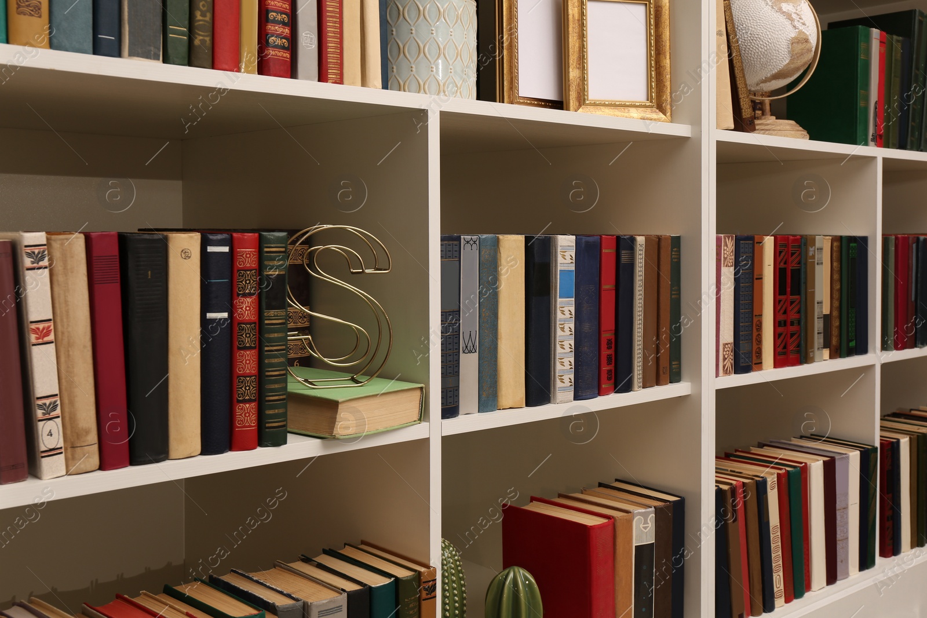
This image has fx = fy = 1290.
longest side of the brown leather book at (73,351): 0.21 metres
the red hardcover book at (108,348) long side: 0.21 metres
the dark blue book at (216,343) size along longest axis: 0.21 metres
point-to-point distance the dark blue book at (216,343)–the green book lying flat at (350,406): 0.15 metres
